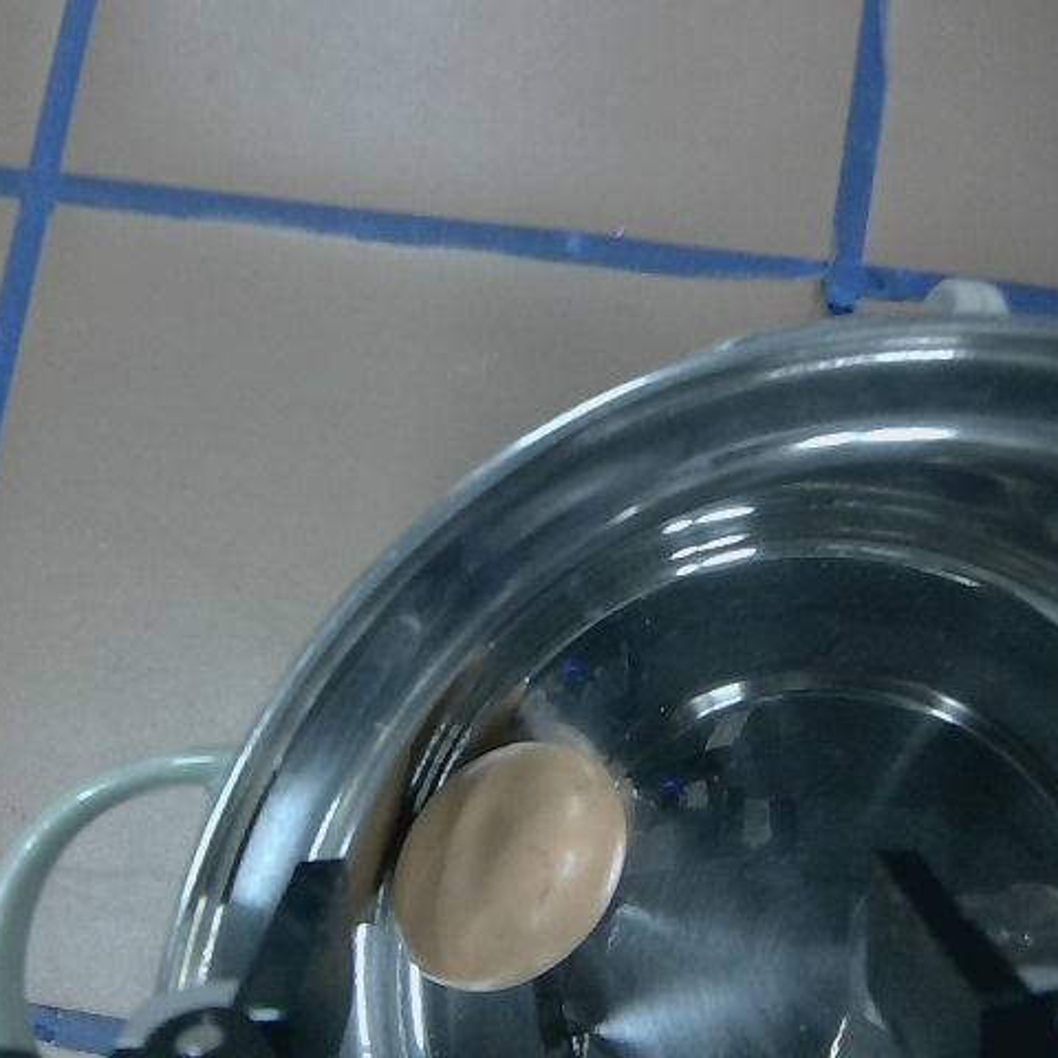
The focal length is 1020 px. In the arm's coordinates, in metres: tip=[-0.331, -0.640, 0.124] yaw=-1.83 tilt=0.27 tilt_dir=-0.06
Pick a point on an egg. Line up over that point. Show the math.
Egg: at (510, 860)
Spot straight below the gripper: (598, 850)
Error right in the image ~ -0.018 m
Error up in the image ~ -0.002 m
Image right, in the arm's axes = (cos(yaw), sin(yaw)) = (cos(-1.83), sin(-1.83)) = (-0.256, -0.967)
Image up, in the arm's axes = (-sin(yaw), cos(yaw)) = (0.967, -0.256)
Move = error right * image right + error up * image up = -0.018 * (-0.256, -0.967) + (-0.002) * (0.967, -0.256) = (0.003, 0.018) m
Target = tip + move = (-0.331, -0.640) + (0.003, 0.018) = (-0.328, -0.622) m
Distance to move = sqrt(0.003**2 + 0.018**2) = 0.018 m
Lined up already (within 0.02 m)? 0.018 < 0.02, so yes
